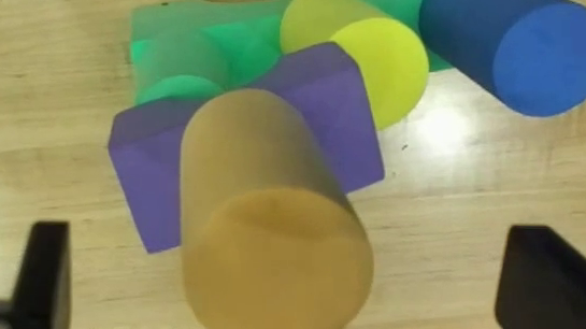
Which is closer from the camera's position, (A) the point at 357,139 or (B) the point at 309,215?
(B) the point at 309,215

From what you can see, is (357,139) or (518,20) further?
(518,20)

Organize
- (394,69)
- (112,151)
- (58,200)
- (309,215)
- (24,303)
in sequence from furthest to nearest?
(58,200) → (394,69) → (112,151) → (309,215) → (24,303)

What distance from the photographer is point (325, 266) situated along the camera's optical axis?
15.5 centimetres

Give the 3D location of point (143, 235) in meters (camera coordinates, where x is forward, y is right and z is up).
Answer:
(0.231, -0.044, -0.021)

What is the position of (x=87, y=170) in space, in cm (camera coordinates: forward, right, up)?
(41.6, -11.1, -0.3)

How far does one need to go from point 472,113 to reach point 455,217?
61 millimetres

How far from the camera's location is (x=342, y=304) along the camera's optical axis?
0.159 meters

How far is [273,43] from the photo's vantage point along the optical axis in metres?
0.328

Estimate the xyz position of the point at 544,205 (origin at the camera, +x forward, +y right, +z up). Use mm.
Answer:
(470, 136, -23)

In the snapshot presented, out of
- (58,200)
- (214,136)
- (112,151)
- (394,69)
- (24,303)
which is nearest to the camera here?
(24,303)

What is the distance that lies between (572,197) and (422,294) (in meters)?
0.097

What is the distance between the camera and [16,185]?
1.350 ft

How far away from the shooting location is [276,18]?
32.6cm

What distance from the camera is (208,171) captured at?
0.171 m

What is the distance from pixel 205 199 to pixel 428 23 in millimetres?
193

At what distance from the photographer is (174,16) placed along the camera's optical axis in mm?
353

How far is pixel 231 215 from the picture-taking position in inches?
5.93

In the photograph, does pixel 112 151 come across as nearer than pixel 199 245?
No

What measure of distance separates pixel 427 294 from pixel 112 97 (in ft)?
0.707

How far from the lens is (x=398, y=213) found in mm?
457

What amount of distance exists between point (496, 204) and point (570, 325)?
0.324 metres

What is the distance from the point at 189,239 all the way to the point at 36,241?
0.105 ft
